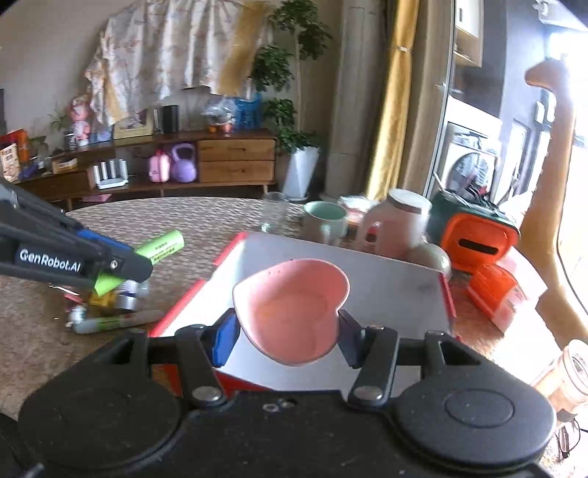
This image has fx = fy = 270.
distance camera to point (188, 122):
177 cm
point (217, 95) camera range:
165 cm
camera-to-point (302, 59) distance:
150 cm
